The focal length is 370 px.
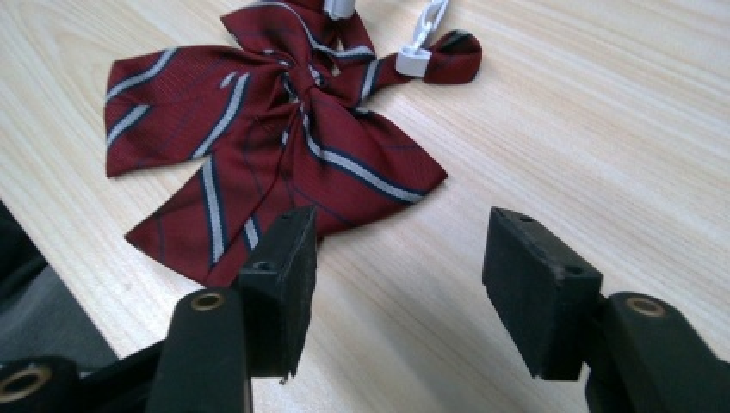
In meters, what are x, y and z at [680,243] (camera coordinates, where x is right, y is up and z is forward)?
(0.107, -0.012, 0.124)

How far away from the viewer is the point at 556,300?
68 millimetres

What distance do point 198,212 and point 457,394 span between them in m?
0.110

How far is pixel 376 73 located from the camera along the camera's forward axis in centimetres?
15.5

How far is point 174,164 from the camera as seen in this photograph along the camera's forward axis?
0.156 meters

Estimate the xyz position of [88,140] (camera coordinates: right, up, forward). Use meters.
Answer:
(-0.126, 0.031, 0.170)

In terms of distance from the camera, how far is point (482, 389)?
0.376ft

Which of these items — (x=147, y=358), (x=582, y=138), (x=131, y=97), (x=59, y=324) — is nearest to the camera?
(x=147, y=358)

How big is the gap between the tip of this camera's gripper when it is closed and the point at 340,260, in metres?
0.031

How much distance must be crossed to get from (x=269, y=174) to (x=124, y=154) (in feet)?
0.218

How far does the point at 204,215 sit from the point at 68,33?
0.495 feet

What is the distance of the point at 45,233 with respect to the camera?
0.508 ft

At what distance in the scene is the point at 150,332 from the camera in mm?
133

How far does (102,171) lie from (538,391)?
7.44 inches

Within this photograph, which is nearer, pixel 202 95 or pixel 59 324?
pixel 202 95

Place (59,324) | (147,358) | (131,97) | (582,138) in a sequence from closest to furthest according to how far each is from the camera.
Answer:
(147,358)
(582,138)
(131,97)
(59,324)

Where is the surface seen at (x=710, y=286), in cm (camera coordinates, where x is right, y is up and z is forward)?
(11.1, -2.5, 11.9)

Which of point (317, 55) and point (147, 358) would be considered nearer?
point (147, 358)

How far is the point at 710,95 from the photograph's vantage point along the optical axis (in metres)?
0.143

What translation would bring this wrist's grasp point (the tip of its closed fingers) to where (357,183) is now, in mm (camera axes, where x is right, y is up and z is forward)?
(-11, 17, 20)

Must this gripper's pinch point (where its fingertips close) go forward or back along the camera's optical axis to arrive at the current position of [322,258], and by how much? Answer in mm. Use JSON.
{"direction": "forward", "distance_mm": 24}

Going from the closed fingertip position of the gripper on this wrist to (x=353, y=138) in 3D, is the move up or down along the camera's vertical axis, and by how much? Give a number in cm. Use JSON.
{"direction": "up", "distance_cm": 3.3}

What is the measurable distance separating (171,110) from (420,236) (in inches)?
4.81

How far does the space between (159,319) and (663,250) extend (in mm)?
177

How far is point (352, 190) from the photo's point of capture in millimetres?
132

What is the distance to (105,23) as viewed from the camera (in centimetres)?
19.9
